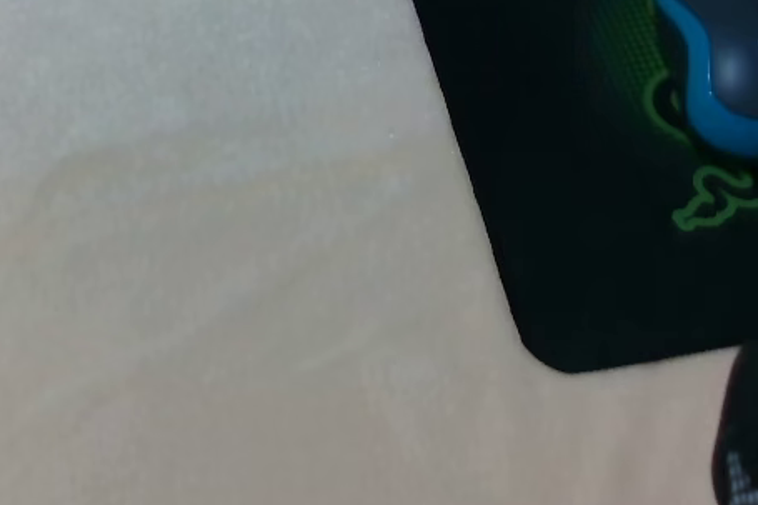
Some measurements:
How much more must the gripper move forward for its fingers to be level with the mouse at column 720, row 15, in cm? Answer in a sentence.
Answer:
Moving straight along its axis, the tool tip reaches the level of the mouse at column 720, row 15 after 28.8cm.
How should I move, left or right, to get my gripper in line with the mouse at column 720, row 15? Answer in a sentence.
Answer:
To reach the mouse at column 720, row 15, the hand has to go right.
